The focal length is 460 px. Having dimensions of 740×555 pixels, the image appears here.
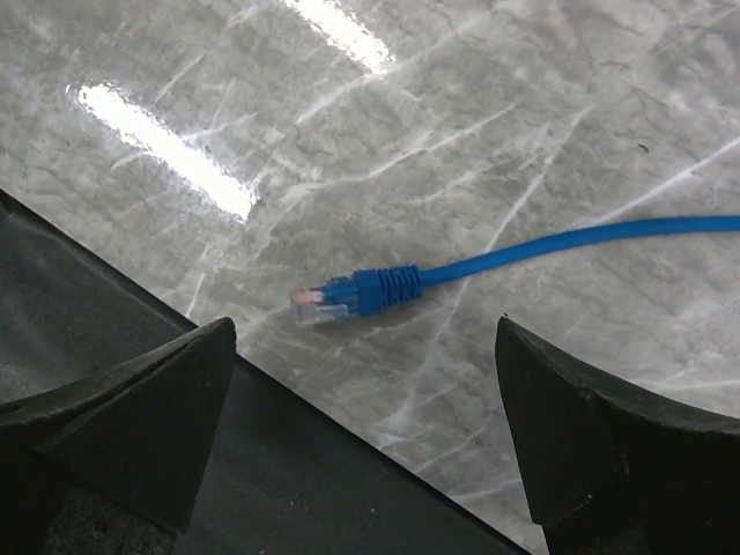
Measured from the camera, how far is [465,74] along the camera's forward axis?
0.152 meters

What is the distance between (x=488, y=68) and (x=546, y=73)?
0.065 feet

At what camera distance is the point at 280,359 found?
17.2cm

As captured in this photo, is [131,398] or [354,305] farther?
[354,305]

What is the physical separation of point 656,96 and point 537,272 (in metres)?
0.072

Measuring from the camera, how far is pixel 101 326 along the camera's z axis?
0.165m

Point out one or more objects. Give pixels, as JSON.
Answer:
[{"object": "blue cable", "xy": [578, 241]}]

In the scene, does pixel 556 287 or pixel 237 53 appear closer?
pixel 237 53

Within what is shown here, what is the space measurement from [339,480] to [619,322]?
126mm

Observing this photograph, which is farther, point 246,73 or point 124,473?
point 246,73

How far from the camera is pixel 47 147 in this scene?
0.153 metres

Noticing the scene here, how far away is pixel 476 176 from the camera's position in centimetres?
16.0

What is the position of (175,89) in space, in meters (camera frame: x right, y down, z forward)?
(-0.068, -0.062, 0.150)

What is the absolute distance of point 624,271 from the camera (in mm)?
169

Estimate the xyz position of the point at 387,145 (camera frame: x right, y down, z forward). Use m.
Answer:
(0.003, -0.045, 0.156)

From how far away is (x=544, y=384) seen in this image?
106 mm

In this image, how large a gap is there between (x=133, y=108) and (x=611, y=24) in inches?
6.38

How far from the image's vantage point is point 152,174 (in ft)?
0.512
